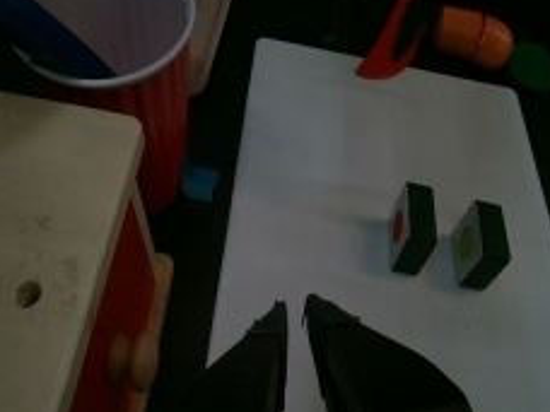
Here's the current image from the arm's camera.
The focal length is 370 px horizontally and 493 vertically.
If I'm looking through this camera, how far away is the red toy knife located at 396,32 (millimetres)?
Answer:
About 382 mm.
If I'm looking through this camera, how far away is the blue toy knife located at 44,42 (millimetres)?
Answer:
About 159 mm.
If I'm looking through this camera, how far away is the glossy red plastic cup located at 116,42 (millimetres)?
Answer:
About 254 mm.
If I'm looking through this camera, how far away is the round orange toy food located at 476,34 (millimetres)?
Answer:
About 354 mm.
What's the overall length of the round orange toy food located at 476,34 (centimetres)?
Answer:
About 7.5 cm.
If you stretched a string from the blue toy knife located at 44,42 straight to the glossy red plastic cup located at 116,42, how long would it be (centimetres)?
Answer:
About 10.4 cm.
